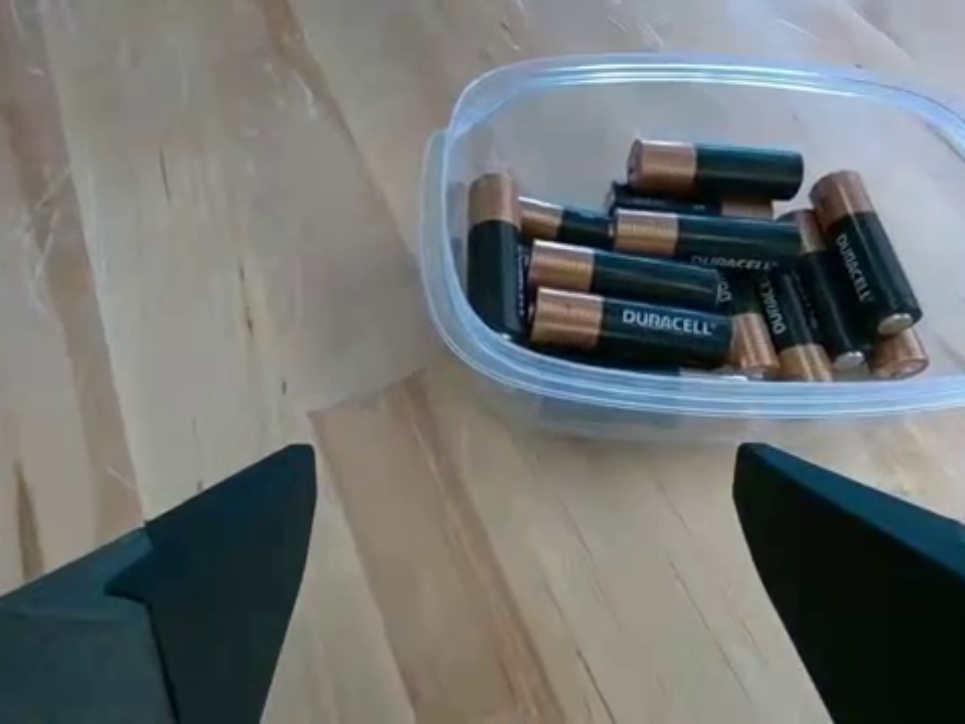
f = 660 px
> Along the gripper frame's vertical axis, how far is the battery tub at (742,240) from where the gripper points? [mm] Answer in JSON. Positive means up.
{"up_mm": 25}
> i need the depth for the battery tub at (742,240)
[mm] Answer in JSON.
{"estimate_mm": 175}
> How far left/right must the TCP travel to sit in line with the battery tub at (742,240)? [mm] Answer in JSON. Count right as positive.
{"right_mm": 61}
